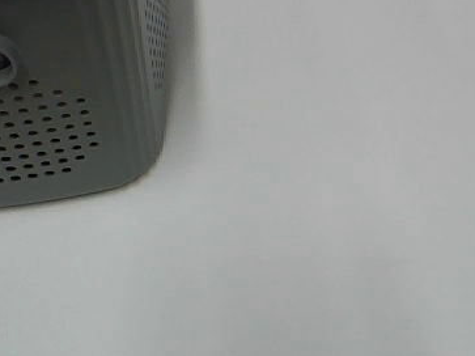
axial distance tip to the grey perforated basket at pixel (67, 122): 25 cm
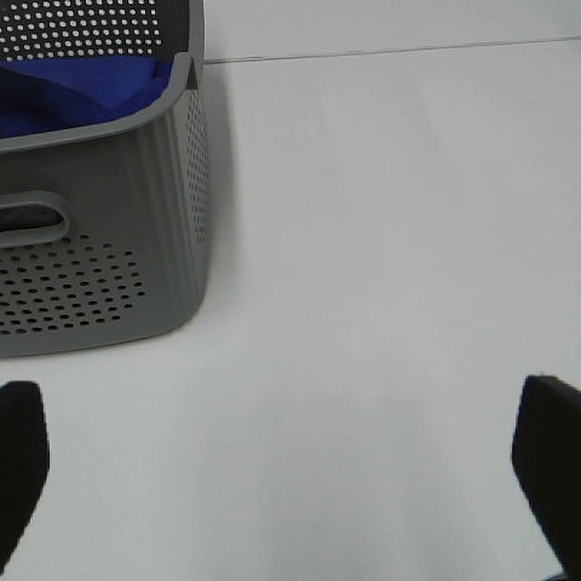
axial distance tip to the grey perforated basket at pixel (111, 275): 25 cm
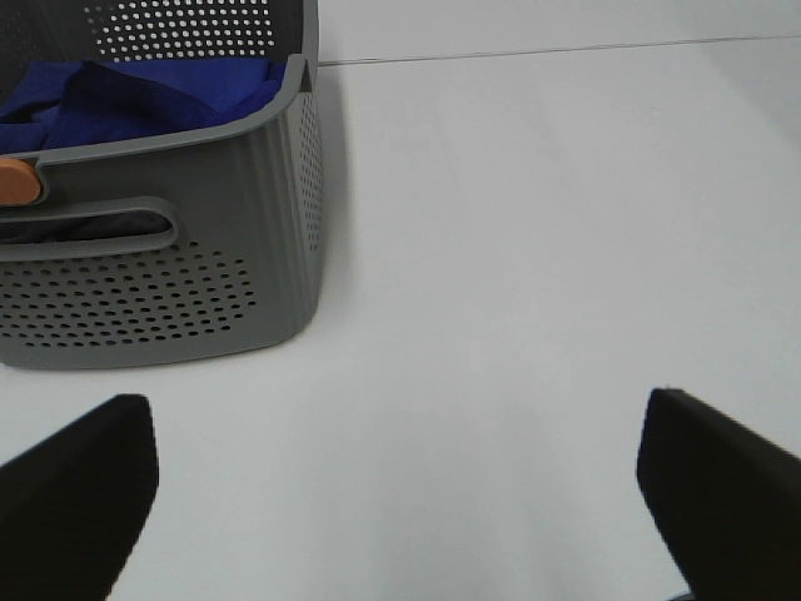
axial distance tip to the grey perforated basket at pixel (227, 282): 25 cm
